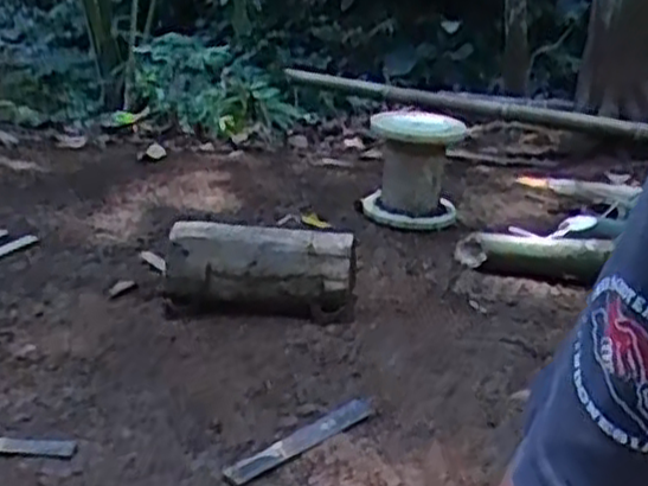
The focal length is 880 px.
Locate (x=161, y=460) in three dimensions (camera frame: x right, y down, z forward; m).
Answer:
(-0.181, 0.243, 0.990)

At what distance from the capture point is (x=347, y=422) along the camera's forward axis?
1060mm

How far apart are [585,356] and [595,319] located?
0.014m

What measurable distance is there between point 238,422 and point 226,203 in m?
0.837

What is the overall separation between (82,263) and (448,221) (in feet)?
2.281

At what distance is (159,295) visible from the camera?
1354 millimetres

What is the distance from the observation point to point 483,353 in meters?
1.227

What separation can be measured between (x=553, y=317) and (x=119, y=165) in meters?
1.147

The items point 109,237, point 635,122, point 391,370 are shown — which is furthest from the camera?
point 635,122

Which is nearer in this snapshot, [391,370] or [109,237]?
[391,370]

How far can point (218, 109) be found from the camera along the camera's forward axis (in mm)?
2478

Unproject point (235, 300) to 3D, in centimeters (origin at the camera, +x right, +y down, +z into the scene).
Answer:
(-13.3, 8.6, 131.9)

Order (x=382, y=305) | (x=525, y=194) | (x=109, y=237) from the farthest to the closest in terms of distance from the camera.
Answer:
(x=525, y=194) → (x=109, y=237) → (x=382, y=305)

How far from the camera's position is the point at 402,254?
5.235 ft

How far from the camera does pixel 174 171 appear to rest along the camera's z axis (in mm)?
1988

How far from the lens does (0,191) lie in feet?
6.170

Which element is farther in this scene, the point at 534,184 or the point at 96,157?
the point at 96,157

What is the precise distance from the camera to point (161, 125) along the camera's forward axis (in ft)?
8.389

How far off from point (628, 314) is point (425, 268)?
1253mm

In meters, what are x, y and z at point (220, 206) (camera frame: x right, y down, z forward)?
(-0.212, -0.075, 1.822)

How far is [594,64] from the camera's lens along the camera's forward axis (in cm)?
217.3

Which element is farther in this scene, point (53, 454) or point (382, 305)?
point (382, 305)

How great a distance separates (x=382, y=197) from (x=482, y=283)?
339 millimetres
